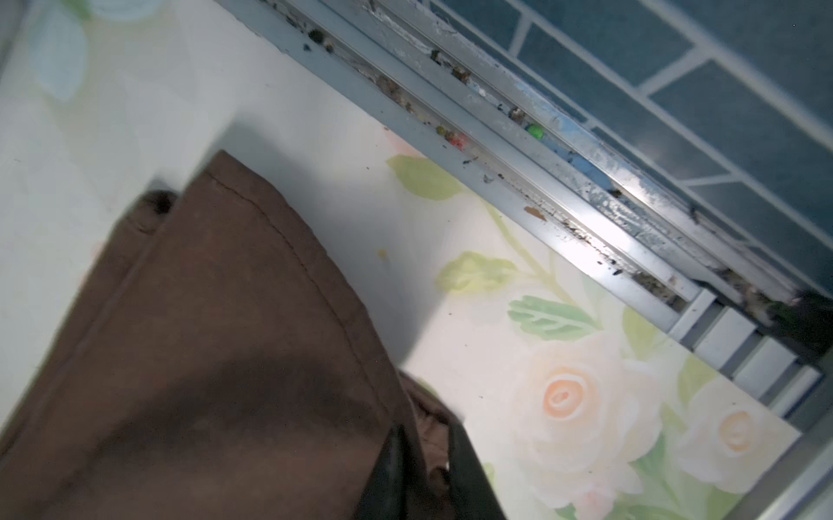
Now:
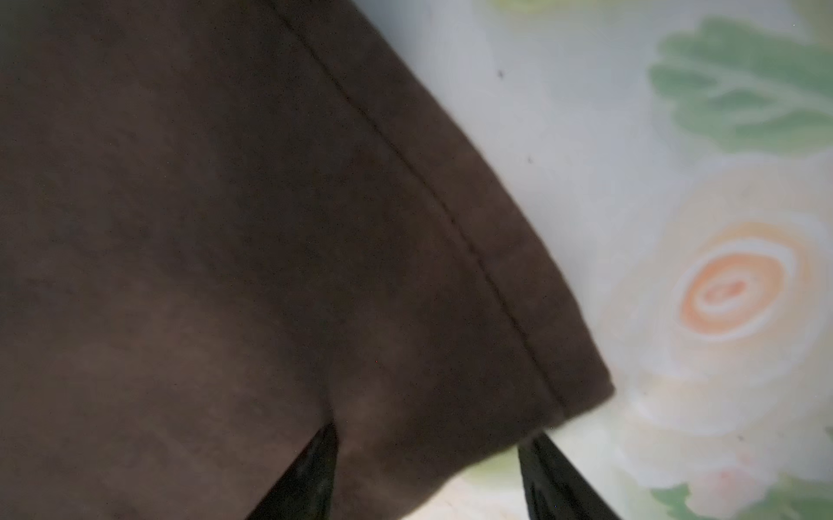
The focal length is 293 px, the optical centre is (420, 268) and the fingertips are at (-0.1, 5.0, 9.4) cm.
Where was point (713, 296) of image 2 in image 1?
[556, 399]
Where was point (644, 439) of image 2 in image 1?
[543, 478]
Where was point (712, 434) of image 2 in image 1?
[576, 471]
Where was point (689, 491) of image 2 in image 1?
[575, 508]
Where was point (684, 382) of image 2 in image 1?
[554, 443]
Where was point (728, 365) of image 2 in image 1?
[572, 432]
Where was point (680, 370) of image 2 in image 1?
[550, 437]
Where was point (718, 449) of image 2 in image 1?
[581, 480]
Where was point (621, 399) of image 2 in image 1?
[526, 455]
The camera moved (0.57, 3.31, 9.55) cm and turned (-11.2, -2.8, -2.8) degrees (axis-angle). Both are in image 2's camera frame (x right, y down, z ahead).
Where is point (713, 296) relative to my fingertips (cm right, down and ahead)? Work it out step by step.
Match in image 1: (556, 399)
Lens distortion: small
With the camera's turn undone = (556, 399) rotated by (11.2, 2.8, 2.8) degrees = (559, 344)
Parallax in x = 559 - 713 = -154 px
Pixels from centre = 559 - 420 = 139 px
Depth = (focal length * move right - pixels from centre * move ahead) / parallax = (293 * 0.57 - 139 * 9.55) / (-154) = (167.01 - 1327.45) / (-154) = -1160.44 / (-154) = 7.5 cm
Right of the camera = (x - centre x) * depth / focal length = (713 - 420) * 7.5 / 293 = 7.5 cm
Down from the camera = (y - centre y) * depth / focal length = (296 - 268) * 7.5 / 293 = 0.7 cm
From the fingertips = (right, down, depth) - fingertips = (7.5, 0.7, 7.5) - (-0.1, 5.0, 9.4) = (7.6, -4.3, -1.9) cm
Between the fingers? no
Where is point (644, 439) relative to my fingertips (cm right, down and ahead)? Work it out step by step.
Match in image 1: (543, 478)
Lens distortion: small
With the camera's turn undone = (543, 478) rotated by (11.2, 2.8, 2.8) degrees = (537, 409)
Parallax in x = 537 - 644 = -107 px
Pixels from centre = 537 - 420 = 117 px
Depth = (focal length * move right - pixels from centre * move ahead) / parallax = (293 * 0.57 - 117 * 9.55) / (-107) = (167.01 - 1117.35) / (-107) = -950.34 / (-107) = 8.9 cm
Right of the camera ≈ 6.8 cm
Down from the camera ≈ 4.9 cm
From the fingertips = (right, down, depth) - fingertips = (6.8, 4.9, 8.9) - (-0.1, 5.0, 9.4) = (6.9, -0.1, -0.5) cm
Between the fingers? no
